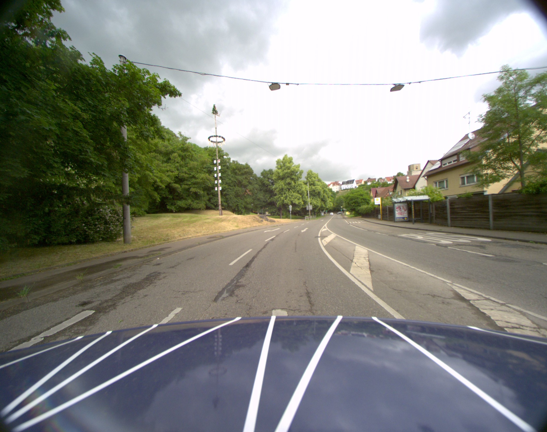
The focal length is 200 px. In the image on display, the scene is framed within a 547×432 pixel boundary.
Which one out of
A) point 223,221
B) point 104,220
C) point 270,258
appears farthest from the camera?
point 223,221

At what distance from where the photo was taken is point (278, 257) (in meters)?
7.79

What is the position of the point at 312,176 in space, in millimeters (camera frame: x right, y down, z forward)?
(11956, -12231, 60759)

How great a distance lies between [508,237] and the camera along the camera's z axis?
916 centimetres

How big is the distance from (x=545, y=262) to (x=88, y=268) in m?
14.3

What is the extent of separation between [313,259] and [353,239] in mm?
6201

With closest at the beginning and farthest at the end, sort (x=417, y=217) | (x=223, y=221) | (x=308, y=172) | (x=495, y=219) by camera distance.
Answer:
1. (x=495, y=219)
2. (x=417, y=217)
3. (x=223, y=221)
4. (x=308, y=172)

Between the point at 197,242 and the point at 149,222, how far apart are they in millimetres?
10766

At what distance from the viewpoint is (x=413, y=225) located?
18355 millimetres

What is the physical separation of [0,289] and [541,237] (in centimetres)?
1916

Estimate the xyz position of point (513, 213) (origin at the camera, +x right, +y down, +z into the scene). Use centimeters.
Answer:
(1249, -15, 1020)

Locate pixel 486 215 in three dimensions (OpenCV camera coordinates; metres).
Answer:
(12.63, -0.03, 11.62)

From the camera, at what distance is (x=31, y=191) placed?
6295mm

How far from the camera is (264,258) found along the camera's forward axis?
7647mm

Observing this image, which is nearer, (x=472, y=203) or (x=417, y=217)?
(x=472, y=203)

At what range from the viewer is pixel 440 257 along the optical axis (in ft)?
23.3

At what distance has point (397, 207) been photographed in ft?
73.7

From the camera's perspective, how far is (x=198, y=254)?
8885 millimetres

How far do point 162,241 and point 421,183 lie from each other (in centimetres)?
4922

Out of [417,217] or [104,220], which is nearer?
[104,220]

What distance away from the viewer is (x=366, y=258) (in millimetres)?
7282

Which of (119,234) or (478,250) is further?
(119,234)

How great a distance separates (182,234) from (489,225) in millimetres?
19849
